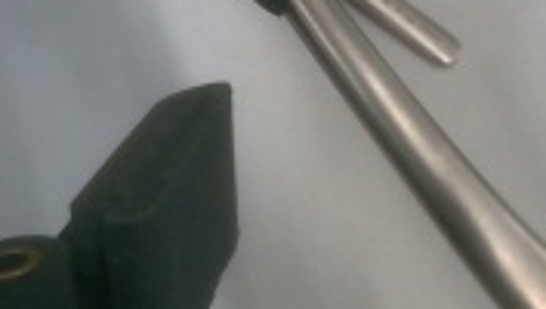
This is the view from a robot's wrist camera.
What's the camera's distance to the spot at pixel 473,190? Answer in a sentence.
Seen from the camera, the spot at pixel 473,190 lies at a depth of 123 millimeters.
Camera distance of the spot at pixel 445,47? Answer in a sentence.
From the look of it, the spot at pixel 445,47 is 221 millimeters from the camera.
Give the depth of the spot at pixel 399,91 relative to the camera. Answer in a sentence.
In camera coordinates, the spot at pixel 399,91 has a depth of 130 millimeters.
